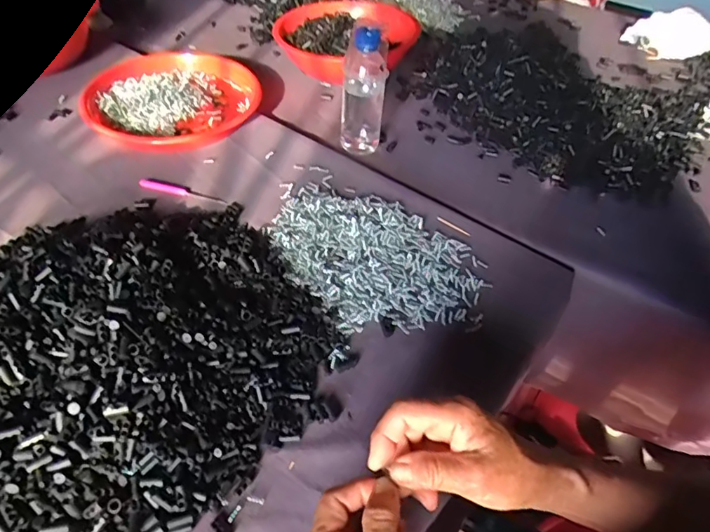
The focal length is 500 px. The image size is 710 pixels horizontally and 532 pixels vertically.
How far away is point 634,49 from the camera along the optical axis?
0.999m

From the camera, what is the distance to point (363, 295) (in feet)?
1.747

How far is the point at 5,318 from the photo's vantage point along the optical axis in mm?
432

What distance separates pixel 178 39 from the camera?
3.111ft

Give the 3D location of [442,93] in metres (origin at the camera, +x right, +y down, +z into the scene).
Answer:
(0.149, -0.294, 0.847)

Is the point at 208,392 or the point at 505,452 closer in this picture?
the point at 505,452

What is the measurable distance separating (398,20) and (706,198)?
55.4 centimetres

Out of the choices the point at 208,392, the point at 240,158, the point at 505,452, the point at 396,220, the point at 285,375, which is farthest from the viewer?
the point at 240,158

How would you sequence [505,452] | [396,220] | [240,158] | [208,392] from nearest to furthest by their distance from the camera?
[505,452]
[208,392]
[396,220]
[240,158]

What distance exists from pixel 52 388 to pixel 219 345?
0.140m

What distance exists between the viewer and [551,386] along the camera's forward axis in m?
0.749

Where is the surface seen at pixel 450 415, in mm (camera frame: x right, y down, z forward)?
(63, 99, 330)

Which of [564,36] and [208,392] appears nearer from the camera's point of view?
[208,392]

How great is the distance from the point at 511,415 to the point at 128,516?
2.416 ft

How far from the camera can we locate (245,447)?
0.412 meters

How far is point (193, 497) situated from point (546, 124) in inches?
26.67

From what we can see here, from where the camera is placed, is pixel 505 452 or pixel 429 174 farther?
pixel 429 174

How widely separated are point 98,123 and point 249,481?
21.42 inches

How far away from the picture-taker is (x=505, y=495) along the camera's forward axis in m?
0.313

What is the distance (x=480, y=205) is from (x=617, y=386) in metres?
0.310

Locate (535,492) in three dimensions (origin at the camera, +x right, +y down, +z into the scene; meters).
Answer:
(0.115, 0.144, 0.317)

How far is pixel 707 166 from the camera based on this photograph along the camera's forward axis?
2.438 ft

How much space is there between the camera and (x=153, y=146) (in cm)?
66.9
